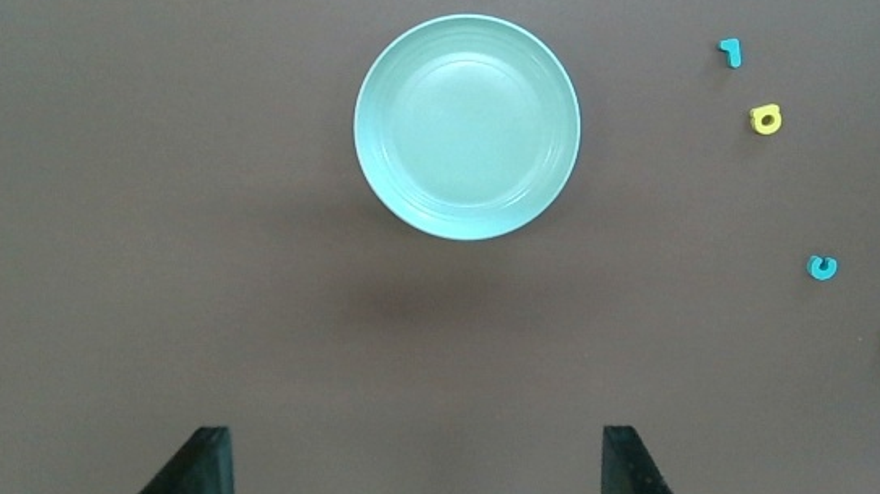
Along the approach vector, what's the offset from the TCP to the green plate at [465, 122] (centimeters)?
41.4
how far is the green plate off the gripper centerline, left or right (centimeters)? Positive means right.
+1.6
